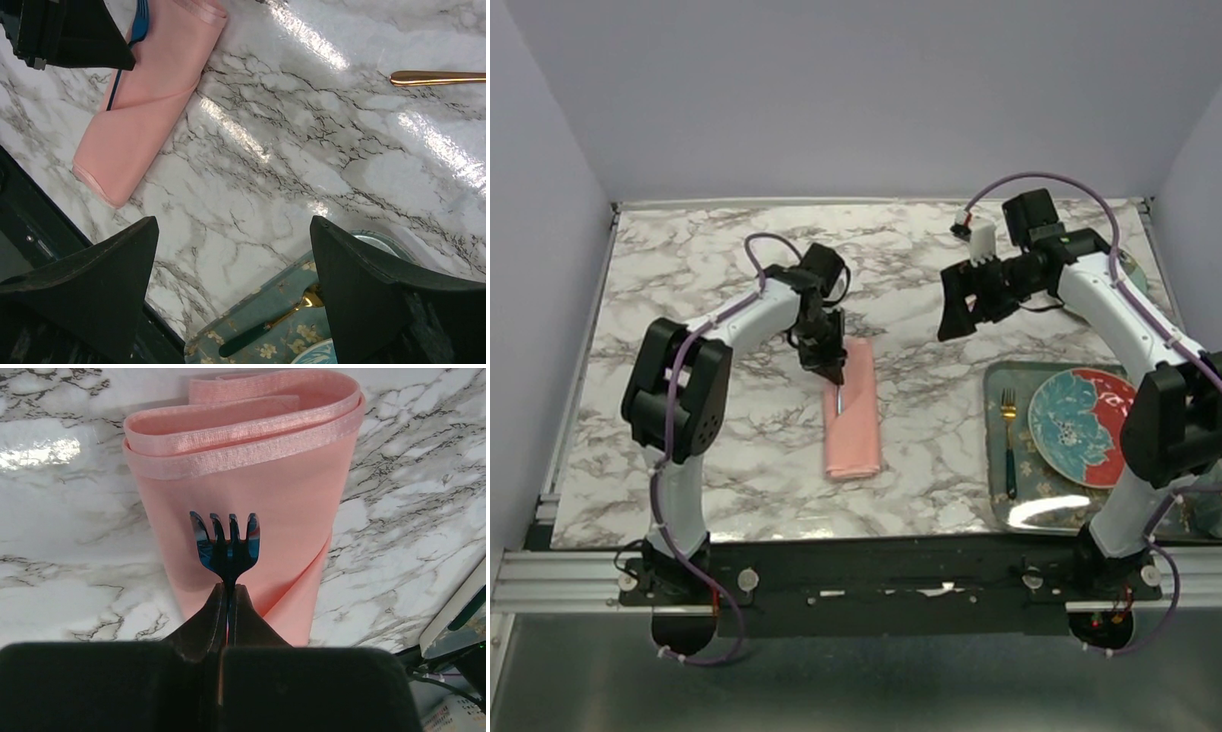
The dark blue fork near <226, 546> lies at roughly 12.1 cm from the camera.
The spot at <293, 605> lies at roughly 19.1 cm from the camera.
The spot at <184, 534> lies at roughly 13.6 cm from the camera.
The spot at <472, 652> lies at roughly 44.6 cm from the camera.
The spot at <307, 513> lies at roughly 14.1 cm from the camera.
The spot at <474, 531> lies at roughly 24.5 cm from the camera.
